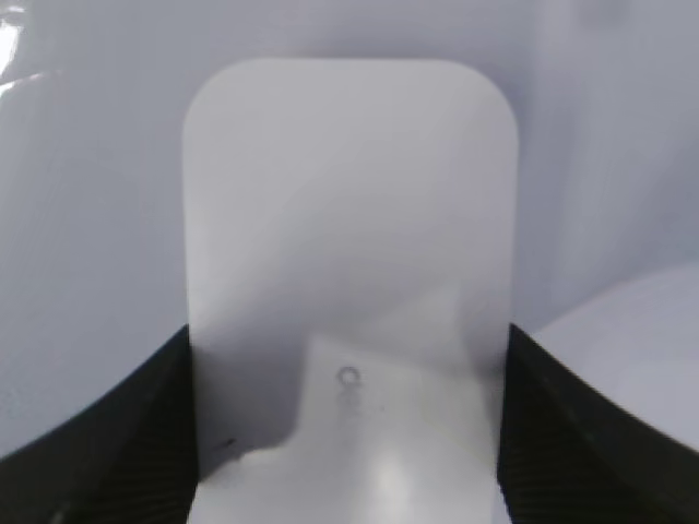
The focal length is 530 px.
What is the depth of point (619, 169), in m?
0.125
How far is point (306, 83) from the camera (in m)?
0.092
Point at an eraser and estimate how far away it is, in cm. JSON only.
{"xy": [350, 250], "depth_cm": 9.7}
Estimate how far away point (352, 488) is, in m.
0.106
